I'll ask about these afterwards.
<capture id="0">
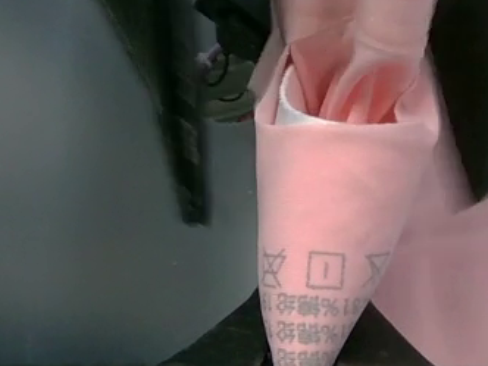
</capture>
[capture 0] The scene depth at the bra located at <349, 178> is 7.7 centimeters.
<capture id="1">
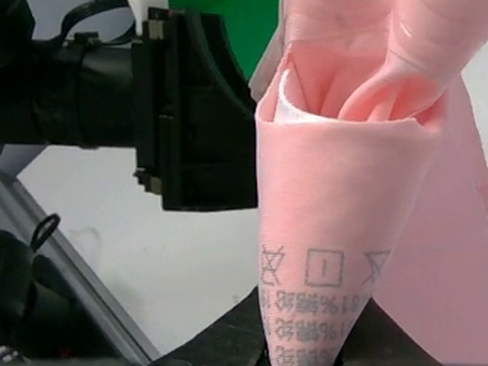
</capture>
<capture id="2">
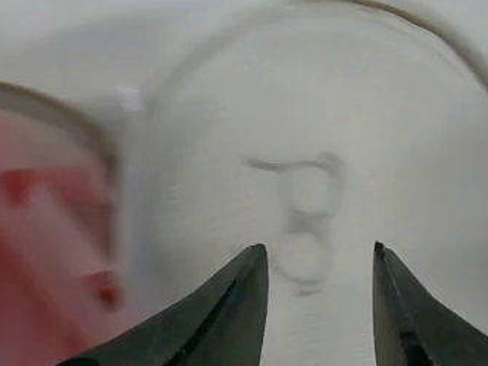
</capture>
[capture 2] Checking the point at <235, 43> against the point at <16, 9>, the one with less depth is the point at <235, 43>.
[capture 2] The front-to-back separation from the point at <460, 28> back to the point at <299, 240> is 3.3 centimeters.
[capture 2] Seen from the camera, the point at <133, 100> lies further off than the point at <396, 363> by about 16.5 centimeters.
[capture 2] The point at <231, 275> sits 12.2 centimeters from the camera.
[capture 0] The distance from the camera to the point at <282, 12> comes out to 9.5 centimeters.
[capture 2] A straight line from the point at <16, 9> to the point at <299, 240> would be 17.9 centimeters long.
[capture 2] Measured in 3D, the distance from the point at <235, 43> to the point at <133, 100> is 5.5 centimeters.
